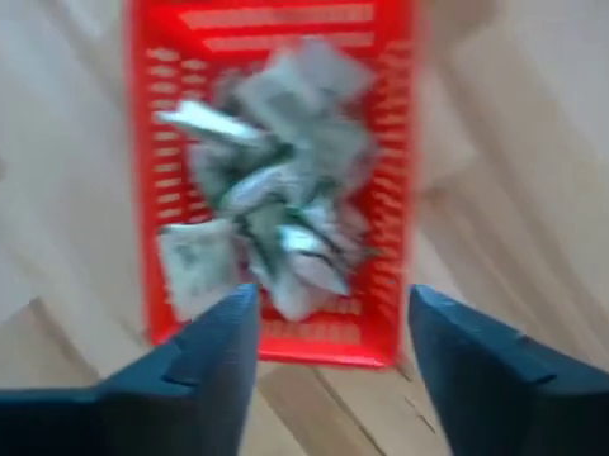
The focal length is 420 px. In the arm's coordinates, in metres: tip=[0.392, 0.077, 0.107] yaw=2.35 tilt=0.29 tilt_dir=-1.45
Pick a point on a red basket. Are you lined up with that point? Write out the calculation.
Red basket: pixel (196, 38)
Spot straight below the gripper: (366, 233)
Error right in the image ≈ -0.078 m
Error up in the image ≈ 0.089 m
Image right, in the arm's axes = (cos(yaw), sin(yaw)) = (cos(2.35), sin(2.35)) = (-0.703, 0.711)
Image up, in the arm's axes = (-sin(yaw), cos(yaw)) = (-0.711, -0.703)
Move = error right × image right + error up × image up = -0.078 × (-0.703, 0.711) + 0.089 × (-0.711, -0.703) = (-0.008, -0.118) m
New position = tip + move = (0.392, 0.077) + (-0.008, -0.118) = (0.384, -0.041) m
Distance to move = √((-0.008)² + (-0.118)²) = 0.118 m
Lined up (within 0.02 m)? 0.118 ≥ 0.02, so no
